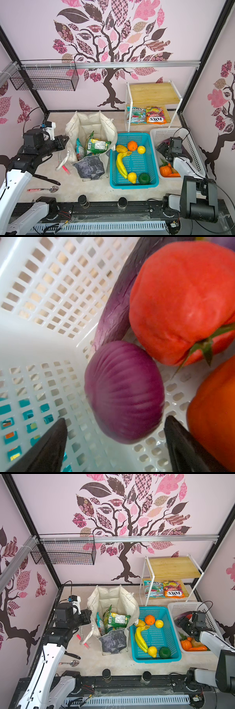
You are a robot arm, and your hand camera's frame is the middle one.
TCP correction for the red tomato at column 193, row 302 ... right: 1.5 in, up: 3.1 in
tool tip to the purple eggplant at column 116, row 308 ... 3.6 in
